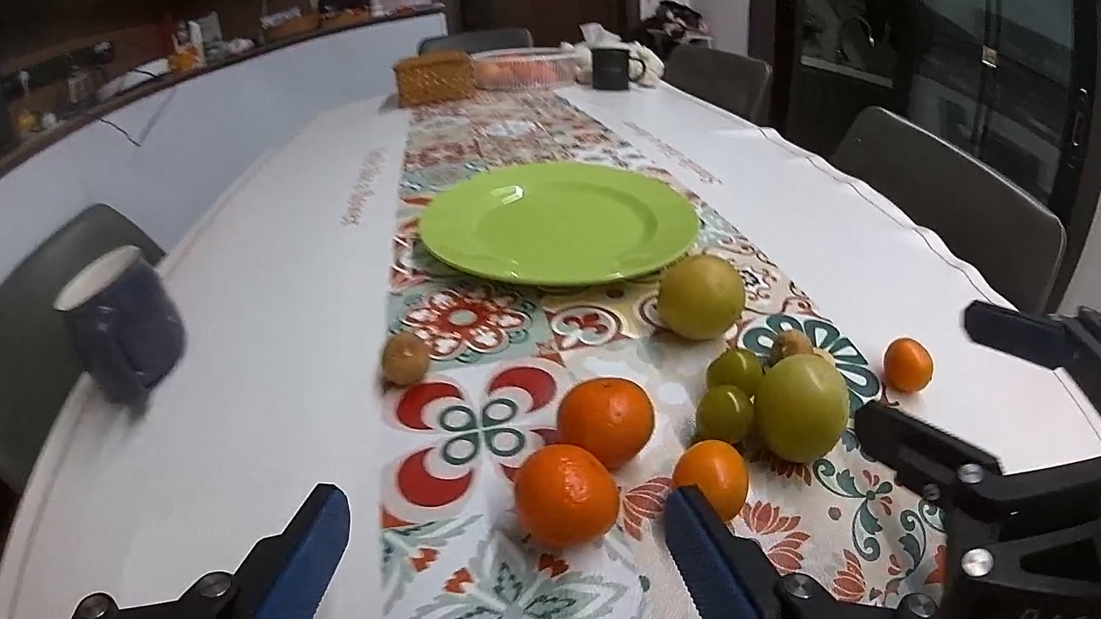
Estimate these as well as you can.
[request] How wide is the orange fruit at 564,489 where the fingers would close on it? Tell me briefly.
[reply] About 3.7 cm.
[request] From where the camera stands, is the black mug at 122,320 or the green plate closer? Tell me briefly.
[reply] Going with the black mug.
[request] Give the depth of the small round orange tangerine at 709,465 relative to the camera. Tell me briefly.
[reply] That's 16.6 cm.
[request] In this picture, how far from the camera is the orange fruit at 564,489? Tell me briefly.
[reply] Around 15.8 cm.
